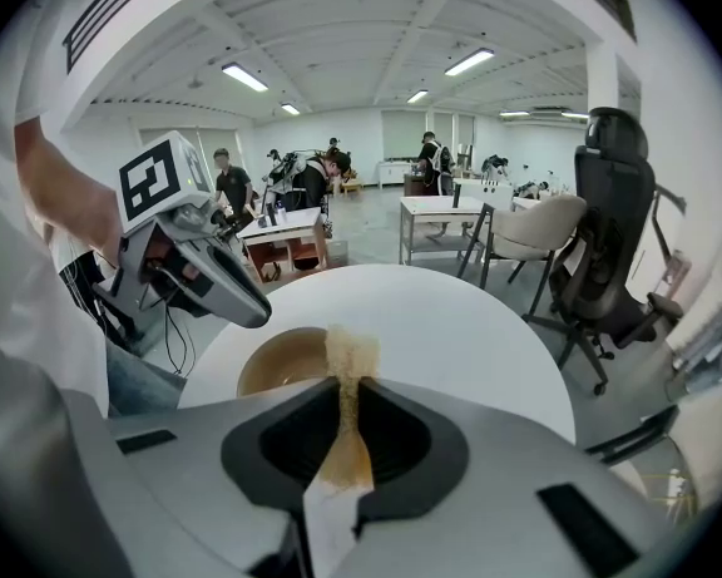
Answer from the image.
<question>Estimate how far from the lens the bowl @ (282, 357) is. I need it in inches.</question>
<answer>7.8 in.</answer>
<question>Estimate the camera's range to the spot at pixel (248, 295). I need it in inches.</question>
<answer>6.5 in.</answer>
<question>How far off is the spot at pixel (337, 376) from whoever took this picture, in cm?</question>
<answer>10.4 cm.</answer>
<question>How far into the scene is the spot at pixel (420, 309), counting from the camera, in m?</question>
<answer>0.286 m.</answer>
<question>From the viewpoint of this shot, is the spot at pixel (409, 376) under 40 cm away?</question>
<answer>Yes.</answer>
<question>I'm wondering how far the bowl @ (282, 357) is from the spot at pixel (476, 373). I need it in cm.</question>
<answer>22.6 cm.</answer>
